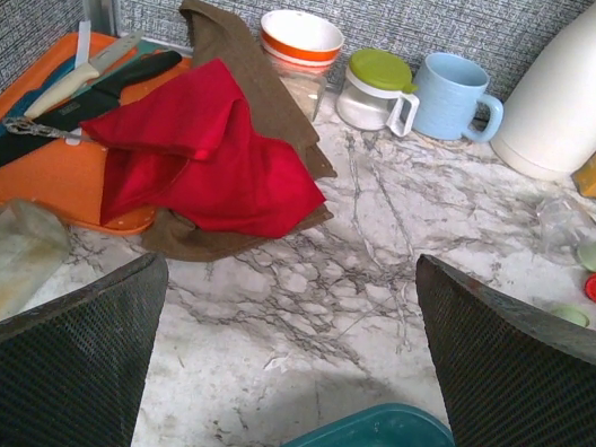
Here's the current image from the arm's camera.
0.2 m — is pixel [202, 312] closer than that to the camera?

no

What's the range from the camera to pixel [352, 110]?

The camera is 58.5 cm from pixel [352, 110].

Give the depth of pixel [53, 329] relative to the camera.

It's roughly 8.6 cm from the lens.

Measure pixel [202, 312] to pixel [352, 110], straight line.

I get 33.9 cm.

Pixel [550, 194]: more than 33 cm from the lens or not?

yes

